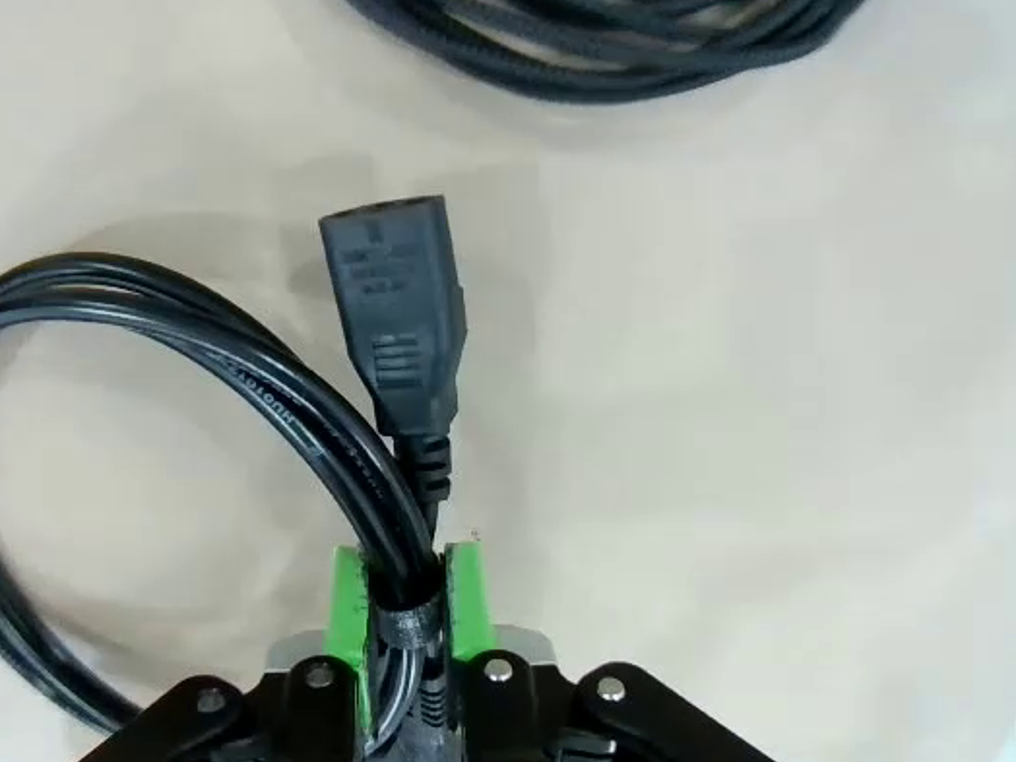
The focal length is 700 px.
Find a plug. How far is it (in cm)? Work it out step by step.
Location: (396, 309)
Opposite edges: (359, 376), (460, 356)
Apparent span = sqrt((460 - 359)**2 + (376 - 356)**2) = 103 px
Physical span ~ 1.8 cm
Distance = focal length * physical span / apparent span = 700 * 1.8 / 103 = 12.2 cm
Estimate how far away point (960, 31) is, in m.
0.13
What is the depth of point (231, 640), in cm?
19.9
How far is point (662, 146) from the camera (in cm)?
14.3
